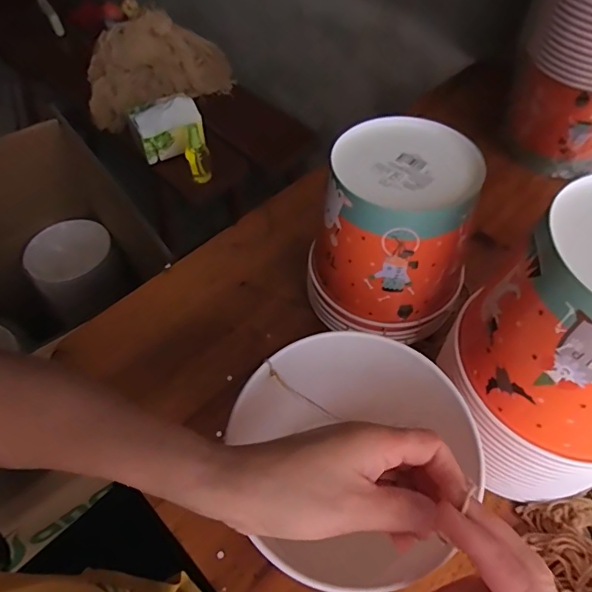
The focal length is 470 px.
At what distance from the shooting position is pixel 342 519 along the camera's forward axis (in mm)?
230

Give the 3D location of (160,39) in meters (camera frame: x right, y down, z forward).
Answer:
(-0.301, -0.567, 1.034)

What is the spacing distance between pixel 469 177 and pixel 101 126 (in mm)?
961

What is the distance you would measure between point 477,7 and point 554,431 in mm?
767

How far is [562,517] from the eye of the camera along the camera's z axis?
38.0cm

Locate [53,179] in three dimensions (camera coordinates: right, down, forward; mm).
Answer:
(-446, -213, 858)

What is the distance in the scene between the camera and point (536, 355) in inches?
11.38

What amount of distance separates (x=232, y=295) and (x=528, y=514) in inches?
14.00

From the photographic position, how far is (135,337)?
0.497 meters

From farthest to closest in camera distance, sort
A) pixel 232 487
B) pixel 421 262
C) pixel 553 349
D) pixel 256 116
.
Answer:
pixel 256 116, pixel 421 262, pixel 553 349, pixel 232 487

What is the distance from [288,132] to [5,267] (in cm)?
63.0

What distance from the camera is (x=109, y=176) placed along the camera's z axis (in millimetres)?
923

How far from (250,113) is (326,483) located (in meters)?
0.940

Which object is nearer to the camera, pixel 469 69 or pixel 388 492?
pixel 388 492

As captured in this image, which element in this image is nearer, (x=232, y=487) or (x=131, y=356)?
(x=232, y=487)

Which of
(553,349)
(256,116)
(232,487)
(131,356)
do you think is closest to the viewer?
(232,487)

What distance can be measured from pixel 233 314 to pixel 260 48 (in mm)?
1086

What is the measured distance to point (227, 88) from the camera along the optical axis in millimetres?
1143

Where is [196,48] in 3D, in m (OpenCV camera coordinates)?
(-0.230, -0.571, 1.076)

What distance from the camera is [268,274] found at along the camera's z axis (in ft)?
1.814

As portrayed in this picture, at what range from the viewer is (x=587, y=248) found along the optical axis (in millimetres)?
268

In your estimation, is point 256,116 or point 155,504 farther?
point 256,116

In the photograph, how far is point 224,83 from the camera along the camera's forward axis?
44.53 inches
